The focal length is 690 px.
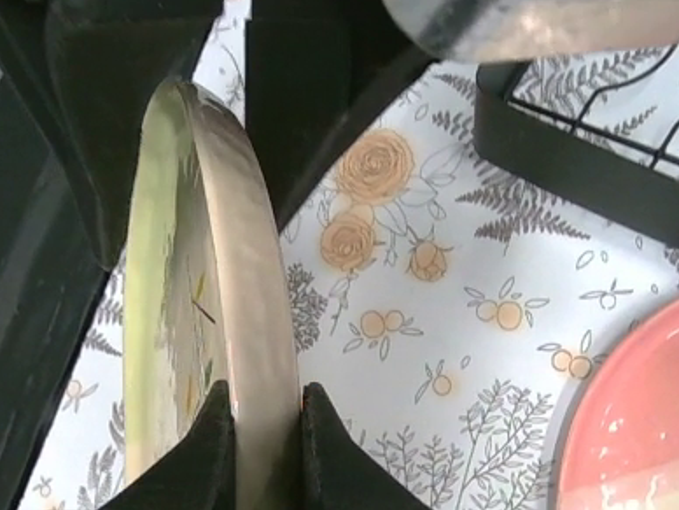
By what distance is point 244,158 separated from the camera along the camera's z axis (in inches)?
5.77

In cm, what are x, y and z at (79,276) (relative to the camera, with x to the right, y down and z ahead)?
(-13.9, 1.1, 35.8)

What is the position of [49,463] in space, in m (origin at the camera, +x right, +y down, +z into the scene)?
(-0.146, 0.105, 0.328)

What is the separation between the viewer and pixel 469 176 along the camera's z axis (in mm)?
336

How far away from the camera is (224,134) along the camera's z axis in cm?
14.9

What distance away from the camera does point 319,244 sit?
33.9 centimetres

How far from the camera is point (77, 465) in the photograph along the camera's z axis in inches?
12.81

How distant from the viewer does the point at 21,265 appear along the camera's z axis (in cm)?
36.6

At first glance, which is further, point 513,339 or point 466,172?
point 466,172

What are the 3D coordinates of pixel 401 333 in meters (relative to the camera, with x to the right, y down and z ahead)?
(0.028, 0.037, 0.318)

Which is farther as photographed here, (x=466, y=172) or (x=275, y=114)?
(x=466, y=172)

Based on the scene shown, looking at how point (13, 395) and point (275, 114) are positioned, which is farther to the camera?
point (13, 395)

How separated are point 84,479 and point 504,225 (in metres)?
0.24

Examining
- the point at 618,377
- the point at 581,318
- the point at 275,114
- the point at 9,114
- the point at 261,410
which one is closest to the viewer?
the point at 261,410

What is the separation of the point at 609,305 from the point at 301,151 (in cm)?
18.2

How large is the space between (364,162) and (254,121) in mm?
152

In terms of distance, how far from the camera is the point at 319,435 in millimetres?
109

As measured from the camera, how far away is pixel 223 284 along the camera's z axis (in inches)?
4.81

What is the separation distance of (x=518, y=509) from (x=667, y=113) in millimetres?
189

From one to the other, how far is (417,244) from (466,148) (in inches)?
2.09

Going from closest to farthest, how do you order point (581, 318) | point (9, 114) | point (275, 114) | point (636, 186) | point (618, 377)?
point (275, 114) → point (636, 186) → point (618, 377) → point (581, 318) → point (9, 114)

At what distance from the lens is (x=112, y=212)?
0.16m

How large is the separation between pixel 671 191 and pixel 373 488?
202 mm
